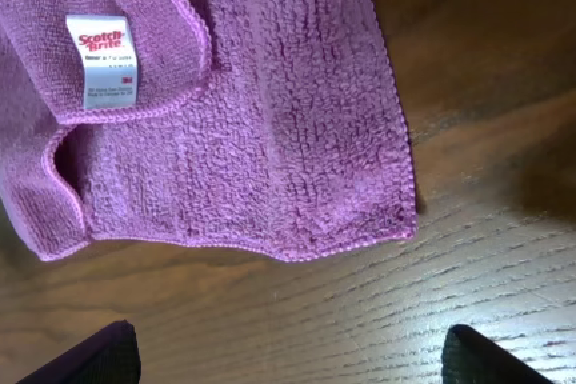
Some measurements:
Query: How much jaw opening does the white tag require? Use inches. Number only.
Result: 0.8
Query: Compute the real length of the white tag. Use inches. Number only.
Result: 1.3
